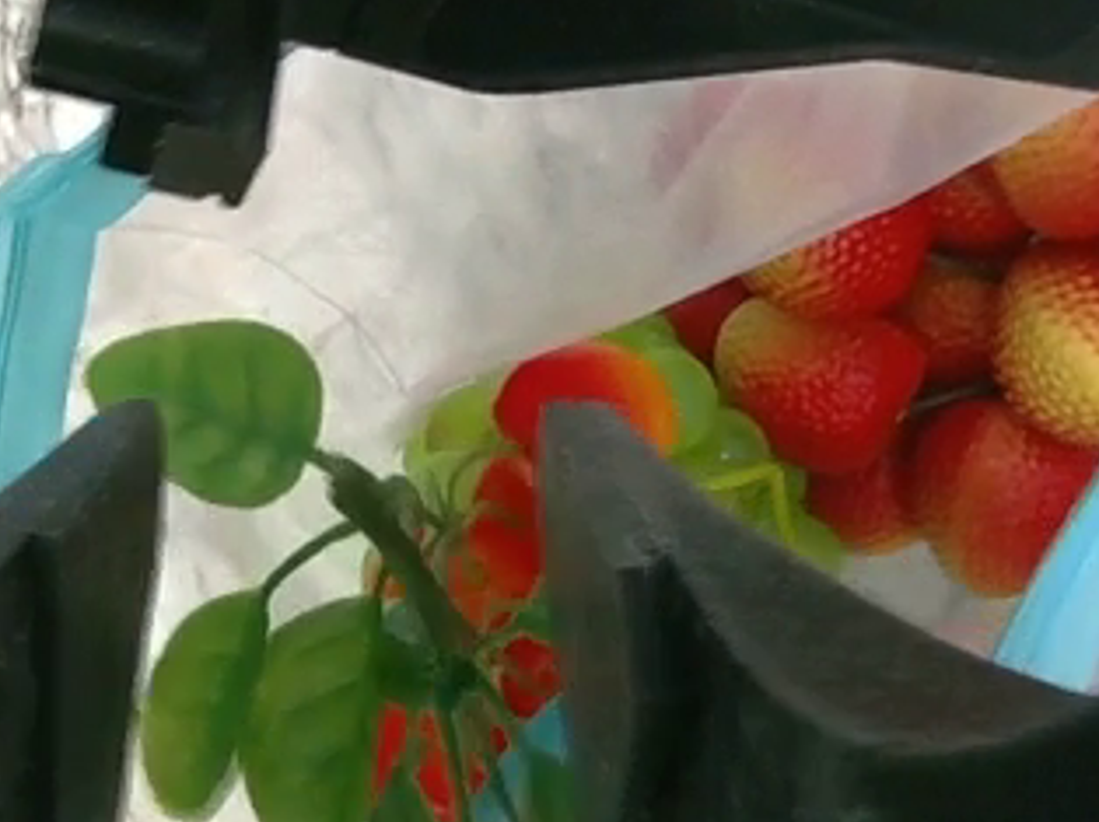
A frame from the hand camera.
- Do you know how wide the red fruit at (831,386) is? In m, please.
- roughly 0.034 m
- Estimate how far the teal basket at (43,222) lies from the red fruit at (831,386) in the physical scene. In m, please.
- roughly 0.153 m
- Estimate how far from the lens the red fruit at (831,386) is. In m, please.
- roughly 0.250 m
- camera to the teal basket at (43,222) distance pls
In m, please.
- roughly 0.155 m
